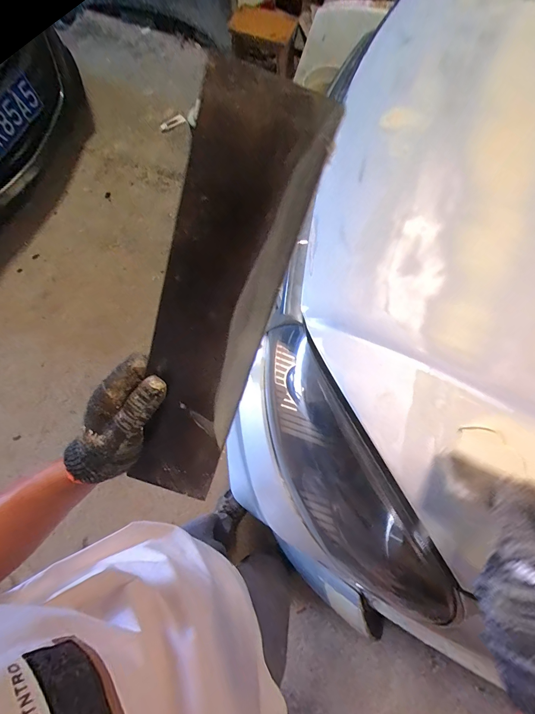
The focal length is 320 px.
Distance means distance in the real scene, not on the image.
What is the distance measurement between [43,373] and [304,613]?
1.295 meters

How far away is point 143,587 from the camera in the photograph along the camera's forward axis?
1.130 ft

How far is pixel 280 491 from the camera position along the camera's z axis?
60.3 centimetres

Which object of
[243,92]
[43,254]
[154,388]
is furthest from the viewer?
[43,254]

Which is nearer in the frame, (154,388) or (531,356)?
(154,388)

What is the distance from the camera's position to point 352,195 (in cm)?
44.8

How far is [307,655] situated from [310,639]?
0.053 metres

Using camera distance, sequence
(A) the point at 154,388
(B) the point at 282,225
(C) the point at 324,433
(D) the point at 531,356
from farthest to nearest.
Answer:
(C) the point at 324,433 > (D) the point at 531,356 > (A) the point at 154,388 > (B) the point at 282,225

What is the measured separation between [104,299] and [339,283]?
1154 millimetres

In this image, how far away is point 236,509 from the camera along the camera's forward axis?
1.189 meters

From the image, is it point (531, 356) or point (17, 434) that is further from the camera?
point (17, 434)

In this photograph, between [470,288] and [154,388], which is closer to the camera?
[154,388]

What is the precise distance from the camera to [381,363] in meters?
0.391

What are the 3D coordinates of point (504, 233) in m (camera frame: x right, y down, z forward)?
(0.277, -0.144, 0.372)

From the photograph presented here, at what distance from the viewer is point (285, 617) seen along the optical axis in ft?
2.286

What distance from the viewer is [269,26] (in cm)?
108.5

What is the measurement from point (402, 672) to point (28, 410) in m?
1.680

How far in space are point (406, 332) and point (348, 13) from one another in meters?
1.336

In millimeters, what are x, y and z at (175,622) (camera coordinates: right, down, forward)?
(-91, 263, 316)

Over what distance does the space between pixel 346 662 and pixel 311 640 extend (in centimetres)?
15.4

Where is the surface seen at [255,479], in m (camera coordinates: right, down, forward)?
(-0.023, 0.237, 0.614)

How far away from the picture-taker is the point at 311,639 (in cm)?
113.3

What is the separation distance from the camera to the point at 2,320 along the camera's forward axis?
1.058 meters
